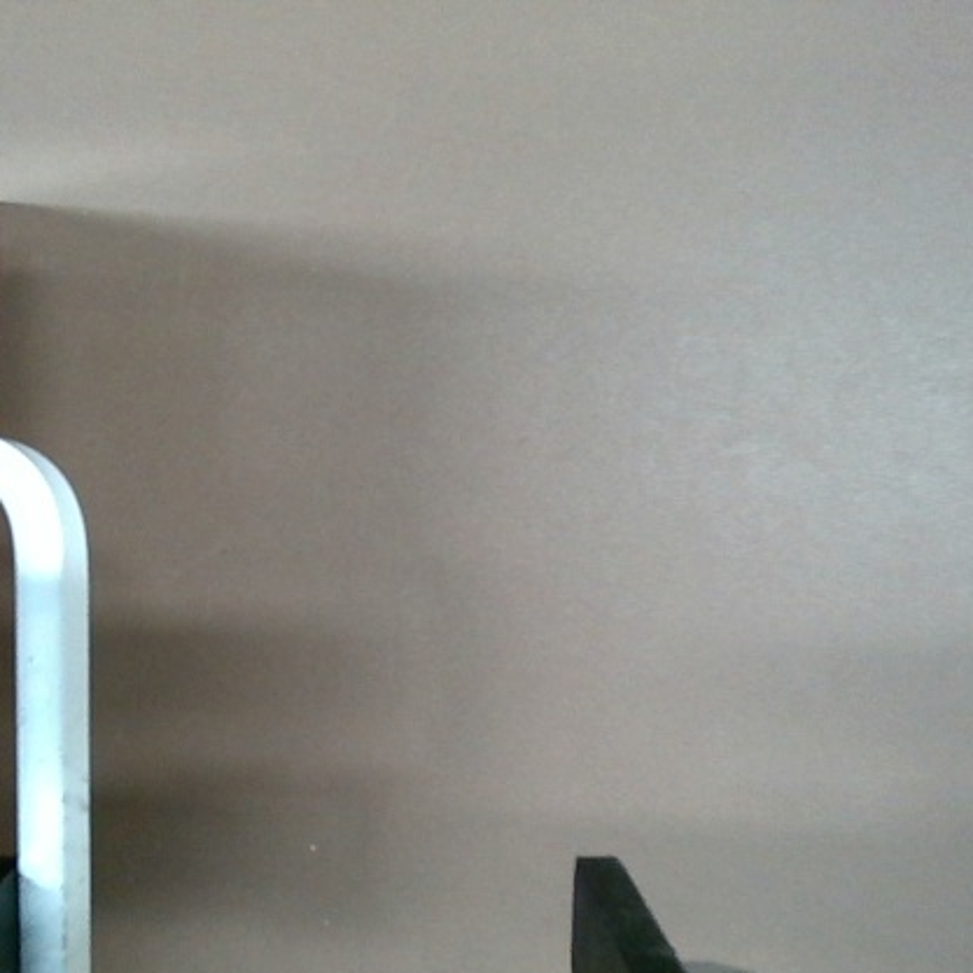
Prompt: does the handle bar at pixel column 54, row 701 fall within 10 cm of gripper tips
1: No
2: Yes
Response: 2: Yes

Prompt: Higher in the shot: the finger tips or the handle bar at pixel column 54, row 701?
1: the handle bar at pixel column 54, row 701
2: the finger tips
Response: 1: the handle bar at pixel column 54, row 701

